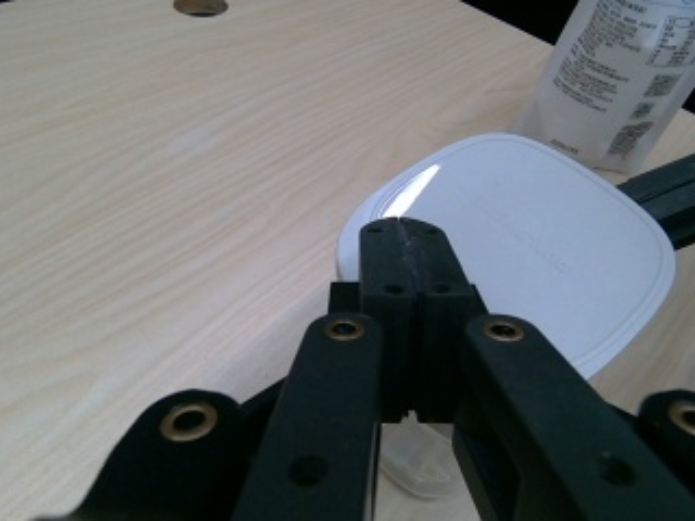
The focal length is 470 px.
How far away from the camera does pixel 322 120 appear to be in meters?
0.35

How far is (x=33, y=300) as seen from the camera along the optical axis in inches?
9.23

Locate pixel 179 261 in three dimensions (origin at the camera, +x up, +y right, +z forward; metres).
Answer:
(-0.001, -0.090, 0.257)

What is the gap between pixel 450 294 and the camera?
8.2 centimetres

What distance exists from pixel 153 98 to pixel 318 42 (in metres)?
0.16

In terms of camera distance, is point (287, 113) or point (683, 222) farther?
point (287, 113)

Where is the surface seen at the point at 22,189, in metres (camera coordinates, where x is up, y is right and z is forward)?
(0.041, -0.188, 0.279)

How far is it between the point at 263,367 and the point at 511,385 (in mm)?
175

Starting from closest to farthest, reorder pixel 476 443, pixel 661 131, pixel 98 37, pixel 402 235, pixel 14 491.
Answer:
pixel 476 443
pixel 402 235
pixel 14 491
pixel 661 131
pixel 98 37

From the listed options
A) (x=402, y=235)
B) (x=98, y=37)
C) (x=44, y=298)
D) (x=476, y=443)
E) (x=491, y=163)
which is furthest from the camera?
(x=98, y=37)

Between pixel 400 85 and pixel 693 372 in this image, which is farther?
pixel 400 85

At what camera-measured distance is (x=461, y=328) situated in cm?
8.3

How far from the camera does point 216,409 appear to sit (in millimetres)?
63

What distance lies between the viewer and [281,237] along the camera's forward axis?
276 mm

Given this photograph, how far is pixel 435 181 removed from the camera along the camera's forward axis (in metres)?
0.13

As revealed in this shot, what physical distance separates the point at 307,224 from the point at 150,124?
0.456 feet

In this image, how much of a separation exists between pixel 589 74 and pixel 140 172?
288 millimetres

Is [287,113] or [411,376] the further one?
[287,113]

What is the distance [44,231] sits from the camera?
0.26m

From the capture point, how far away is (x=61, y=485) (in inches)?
7.28

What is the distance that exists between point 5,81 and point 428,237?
37.2cm

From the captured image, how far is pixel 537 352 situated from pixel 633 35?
27.4 centimetres

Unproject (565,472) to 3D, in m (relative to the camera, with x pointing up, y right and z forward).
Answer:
(-0.023, 0.023, 0.049)
